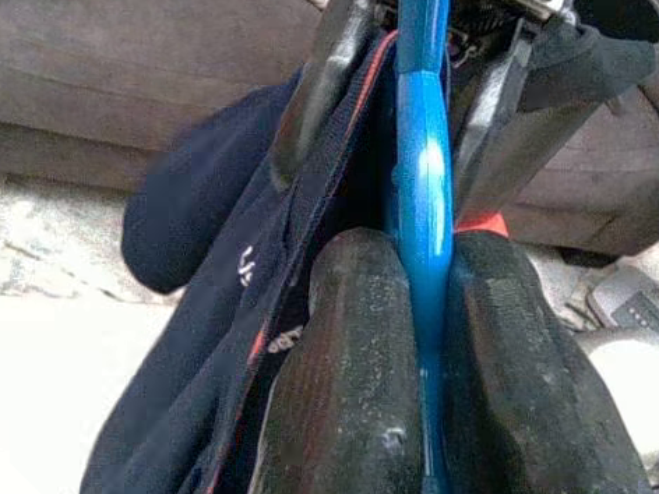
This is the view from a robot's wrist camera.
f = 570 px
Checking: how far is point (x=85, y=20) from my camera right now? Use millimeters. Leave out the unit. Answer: 731
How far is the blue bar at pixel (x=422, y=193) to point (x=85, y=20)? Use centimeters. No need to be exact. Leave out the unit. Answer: 78
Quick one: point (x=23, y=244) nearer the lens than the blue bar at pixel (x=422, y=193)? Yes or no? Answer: No
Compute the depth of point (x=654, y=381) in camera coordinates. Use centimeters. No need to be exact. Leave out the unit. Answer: 30
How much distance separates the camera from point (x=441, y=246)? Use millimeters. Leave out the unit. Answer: 83
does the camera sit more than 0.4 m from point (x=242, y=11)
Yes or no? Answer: Yes
